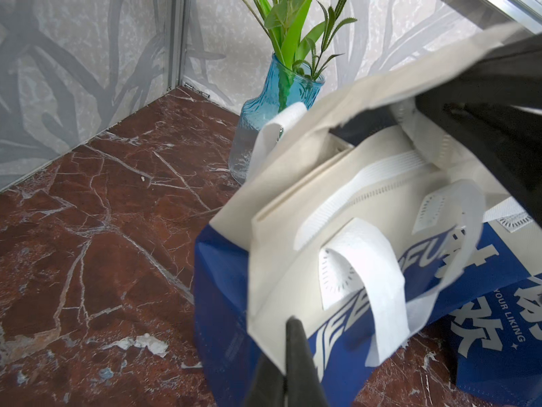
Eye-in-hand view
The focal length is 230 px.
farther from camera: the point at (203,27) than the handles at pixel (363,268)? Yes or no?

yes

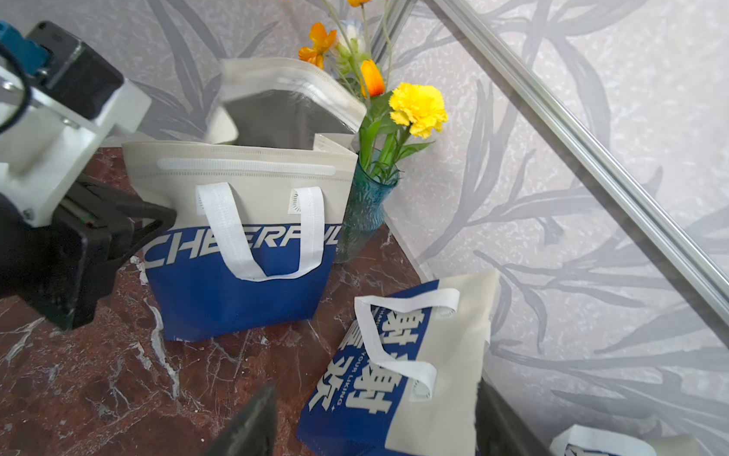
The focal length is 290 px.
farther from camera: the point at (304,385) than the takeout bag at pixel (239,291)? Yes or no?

yes

